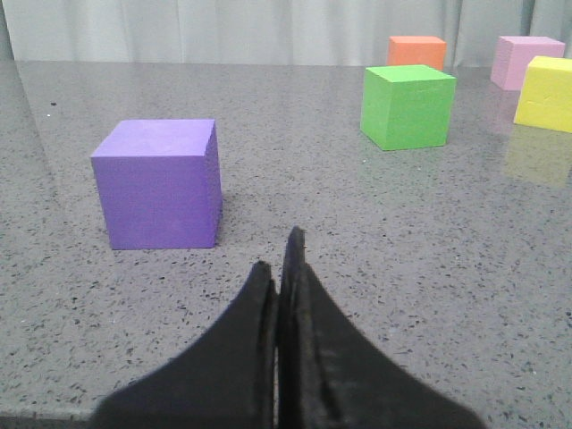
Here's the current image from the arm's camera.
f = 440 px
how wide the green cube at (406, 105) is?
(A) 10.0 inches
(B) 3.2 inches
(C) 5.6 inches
B
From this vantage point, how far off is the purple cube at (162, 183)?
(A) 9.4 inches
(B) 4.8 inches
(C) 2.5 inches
A
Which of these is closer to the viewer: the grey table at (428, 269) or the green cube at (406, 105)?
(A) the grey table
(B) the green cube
A
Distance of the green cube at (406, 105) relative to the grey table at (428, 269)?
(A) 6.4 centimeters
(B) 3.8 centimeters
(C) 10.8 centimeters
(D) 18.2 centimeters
D
